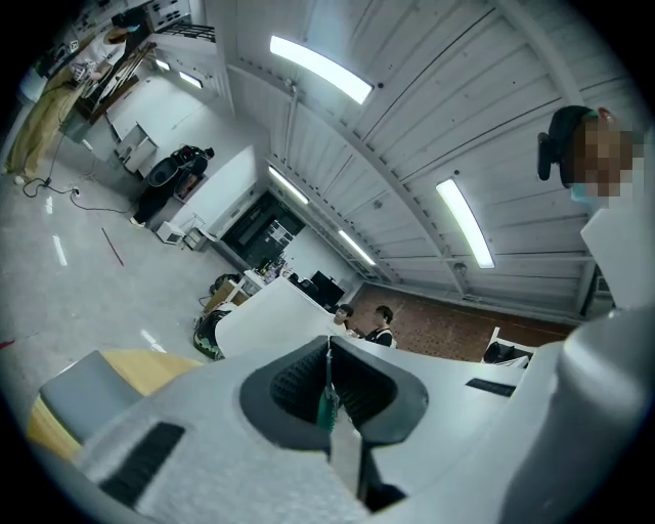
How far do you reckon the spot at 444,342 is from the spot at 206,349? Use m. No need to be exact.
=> approximately 3.5 m
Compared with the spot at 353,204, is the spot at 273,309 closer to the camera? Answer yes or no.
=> yes
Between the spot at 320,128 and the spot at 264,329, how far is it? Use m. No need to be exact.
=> approximately 2.8 m
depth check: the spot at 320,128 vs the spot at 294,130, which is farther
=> the spot at 294,130
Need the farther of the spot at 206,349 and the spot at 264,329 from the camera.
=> the spot at 206,349
